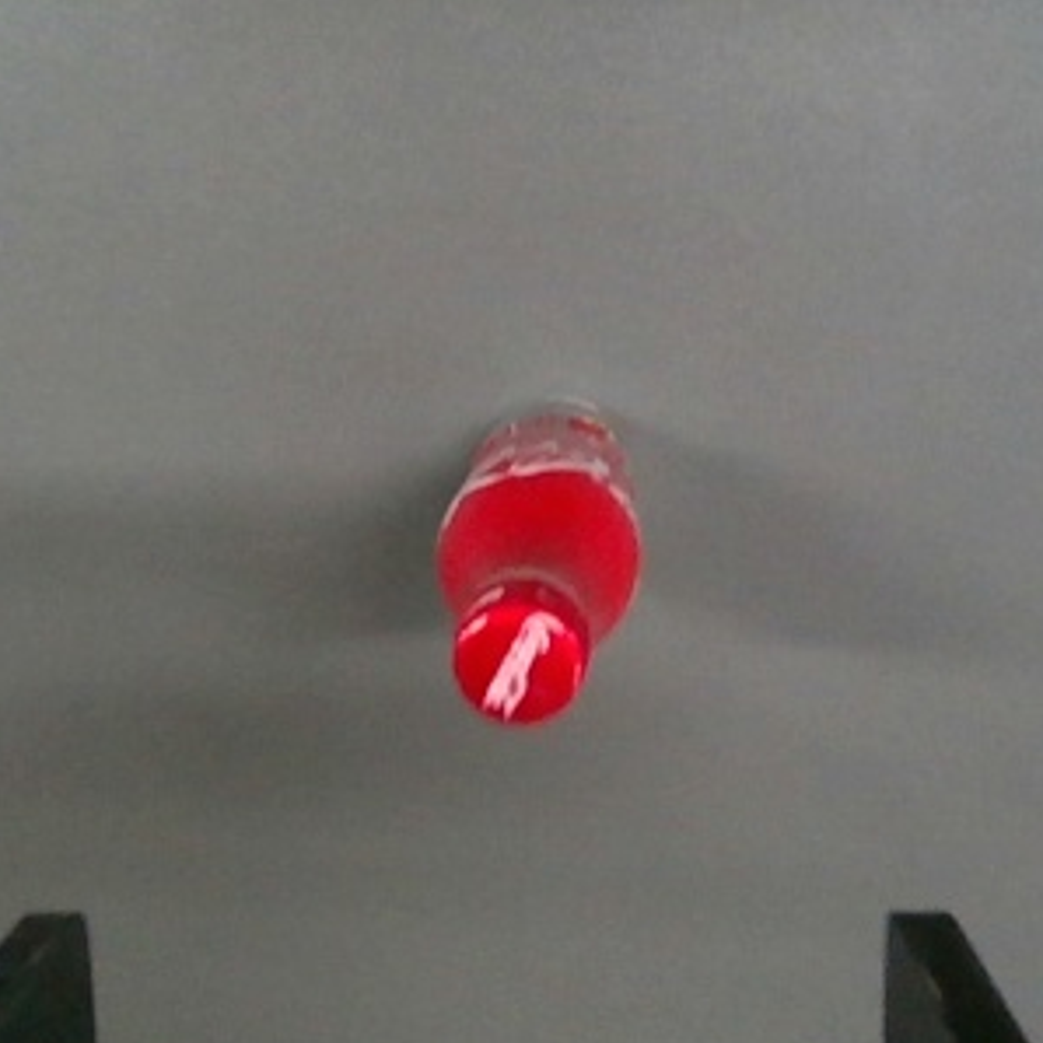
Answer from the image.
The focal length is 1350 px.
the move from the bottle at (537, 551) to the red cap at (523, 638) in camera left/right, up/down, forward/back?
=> 0.1 in left, 0.6 in down, 1.2 in back.
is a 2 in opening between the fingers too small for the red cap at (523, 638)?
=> No.
